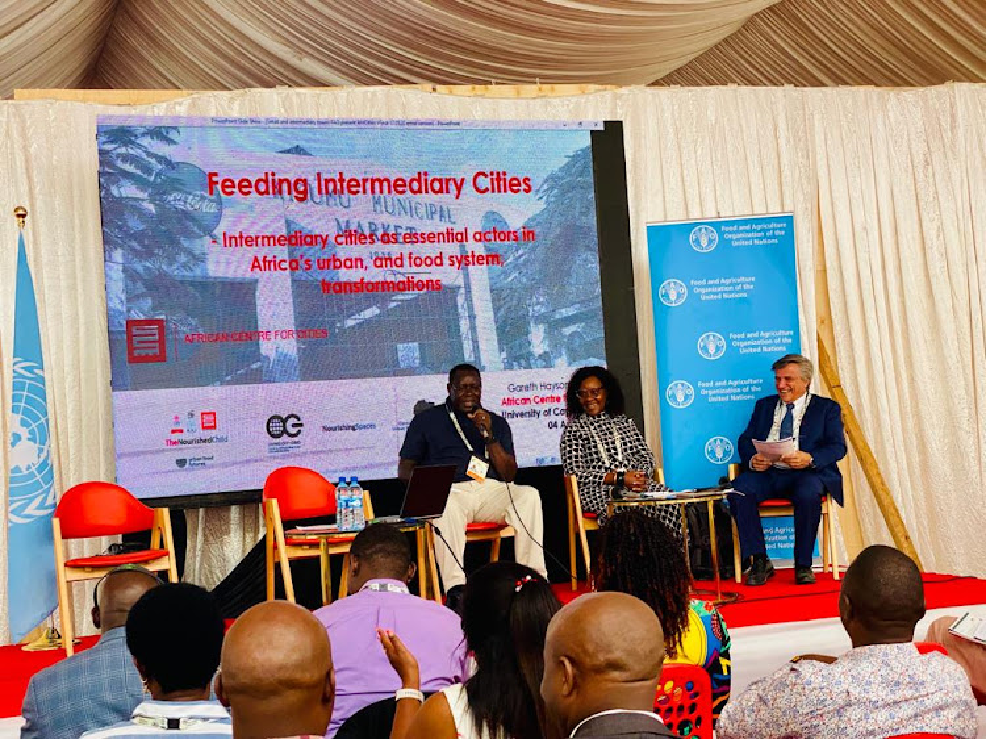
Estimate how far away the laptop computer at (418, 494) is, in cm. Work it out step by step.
Endpoints: (378, 519), (454, 467)
True size ≈ 39.9 cm
Size in pixels = sqrt((454 - 378)^2 + (519 - 467)^2) = 92 px
Focal length ≈ 1220 px
Depth = focal length * true size / size in pixels = 1220 * 39.9 / 92 = 529.1 cm
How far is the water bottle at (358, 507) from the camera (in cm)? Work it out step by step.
Endpoints: (354, 477), (358, 531)
True size ≈ 23.6 cm
Size in pixels = sqrt((358 - 354)^2 + (531 - 477)^2) = 54 px
Depth = focal length * true size / size in pixels = 1220 * 23.6 / 54 = 533.2 cm
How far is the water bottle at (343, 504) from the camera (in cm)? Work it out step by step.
Endpoints: (342, 476), (342, 531)
True size ≈ 24.2 cm
Size in pixels = 531 - 476 = 55 px
Depth = focal length * true size / size in pixels = 1220 * 24.2 / 55 = 536.8 cm
